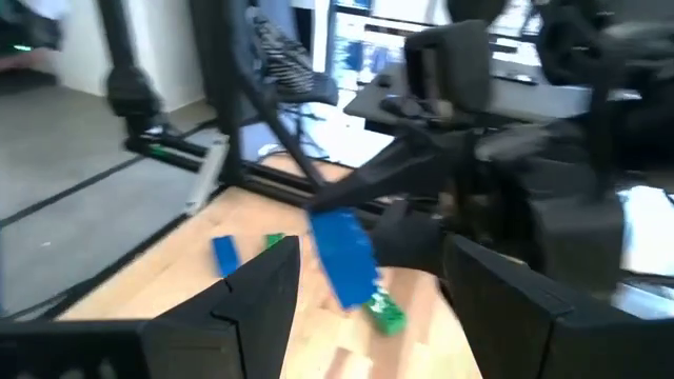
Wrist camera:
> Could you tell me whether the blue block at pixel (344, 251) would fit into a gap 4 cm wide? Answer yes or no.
Yes.
